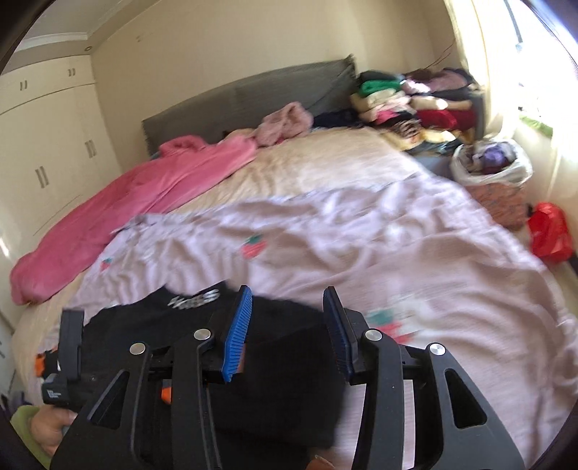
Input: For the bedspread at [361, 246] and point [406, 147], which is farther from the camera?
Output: Point [406, 147]
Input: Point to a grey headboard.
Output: [253, 98]
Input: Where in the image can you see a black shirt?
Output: [282, 380]
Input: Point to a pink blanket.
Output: [126, 203]
